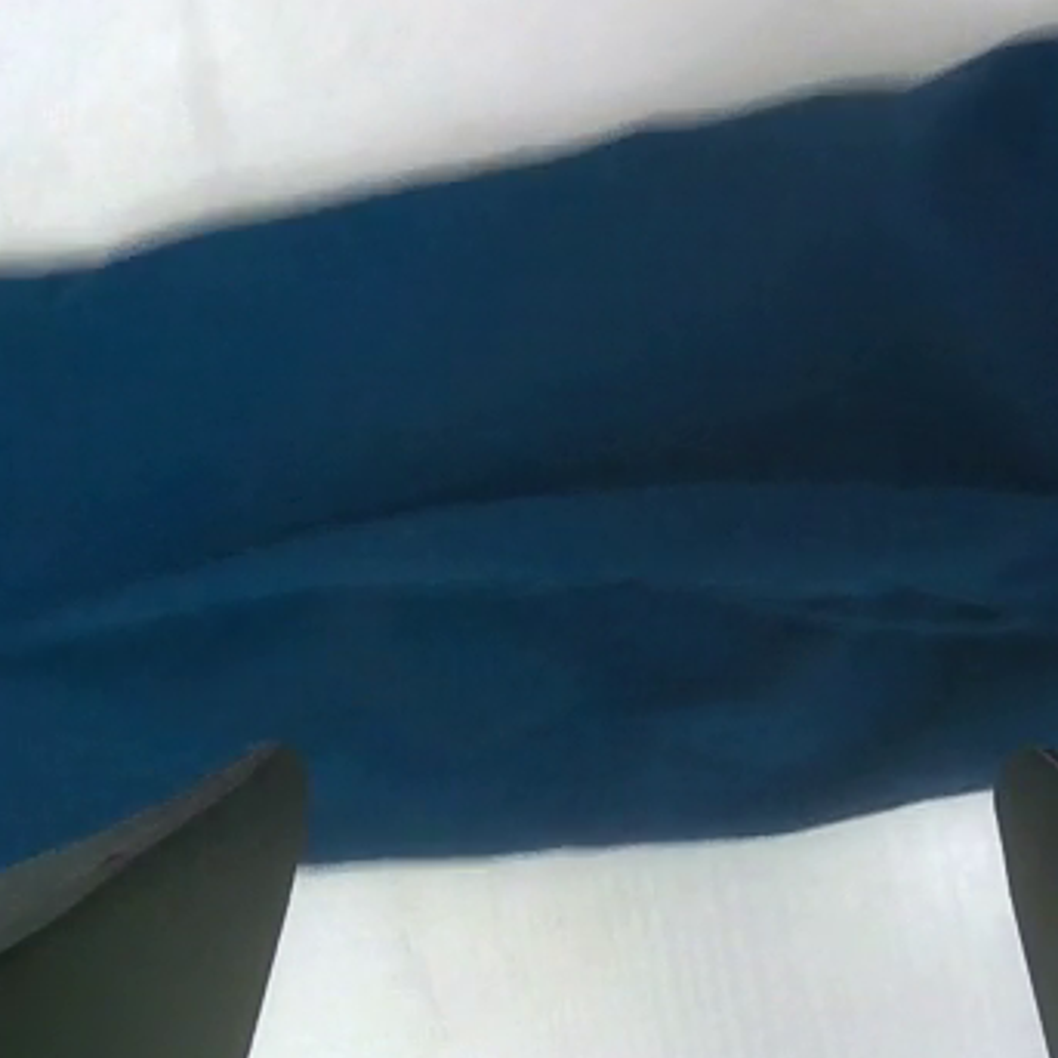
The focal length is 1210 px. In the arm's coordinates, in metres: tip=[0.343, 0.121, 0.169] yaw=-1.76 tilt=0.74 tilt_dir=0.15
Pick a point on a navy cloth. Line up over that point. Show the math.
Navy cloth: pixel (766, 470)
Going straight down, the gripper lands at: (820, 607)
Offset right in the image ≈ -0.015 m
Offset up in the image ≈ 0.031 m
Image right, in the arm's axes = (cos(yaw), sin(yaw)) = (cos(-1.76), sin(-1.76)) = (-0.188, -0.982)
Image up, in the arm's axes = (-sin(yaw), cos(yaw)) = (0.982, -0.188)
Move = offset right * image right + offset up * image up = -0.015 * (-0.188, -0.982) + 0.031 * (0.982, -0.188) = (0.033, 0.009) m
Target = tip + move = (0.343, 0.121) + (0.033, 0.009) = (0.376, 0.130) m
Distance to move = sqrt(0.033^2 + 0.009^2) = 0.034 m
Already lined up (within 0.02 m)? 0.034 >= 0.02, so no
